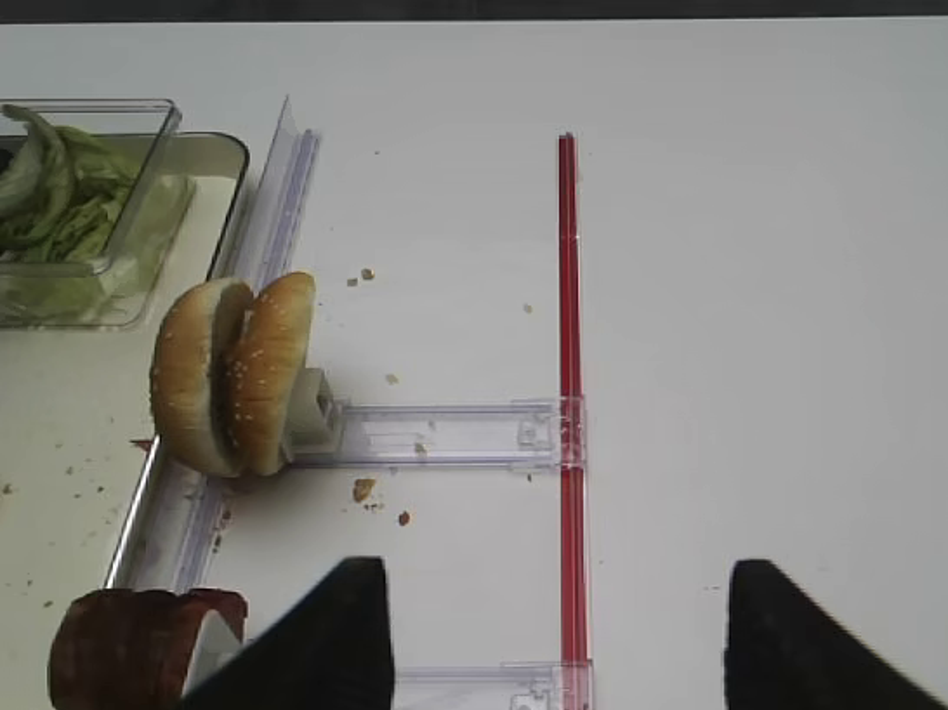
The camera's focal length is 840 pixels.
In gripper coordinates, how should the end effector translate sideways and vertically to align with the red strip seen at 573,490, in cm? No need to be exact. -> right 1, down 11
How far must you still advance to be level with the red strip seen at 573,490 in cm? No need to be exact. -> 24
